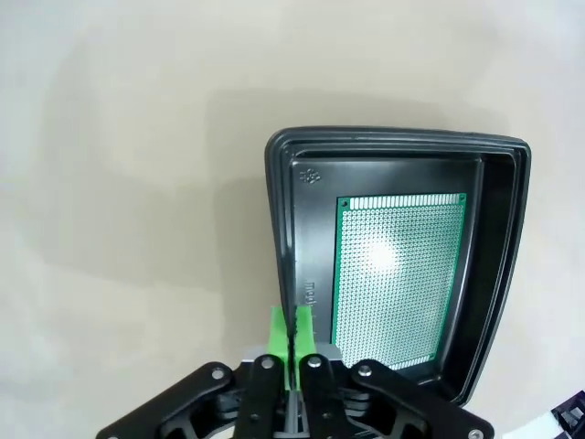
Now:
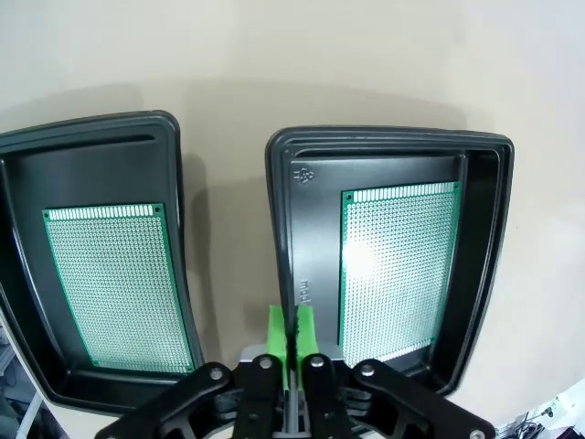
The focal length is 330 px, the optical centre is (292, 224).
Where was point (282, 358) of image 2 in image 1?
on the gripper
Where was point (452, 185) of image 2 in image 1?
moved
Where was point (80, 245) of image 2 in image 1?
out of view
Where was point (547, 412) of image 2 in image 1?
out of view
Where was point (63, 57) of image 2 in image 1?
out of view
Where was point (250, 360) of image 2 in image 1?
on the gripper
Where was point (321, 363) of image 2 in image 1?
on the gripper
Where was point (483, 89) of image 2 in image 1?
[41, 121]
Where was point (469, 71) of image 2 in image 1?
[23, 110]
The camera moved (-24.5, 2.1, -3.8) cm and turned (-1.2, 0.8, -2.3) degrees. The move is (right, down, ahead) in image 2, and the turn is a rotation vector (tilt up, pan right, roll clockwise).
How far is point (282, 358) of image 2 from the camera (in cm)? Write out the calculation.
Match in image 1: it moves with the camera, so can't triangulate
Depth by eye ~ 11.5 cm
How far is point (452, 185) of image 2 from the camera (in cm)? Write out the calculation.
Match in image 1: it moved, so can't triangulate
Depth by eye ~ 16.1 cm
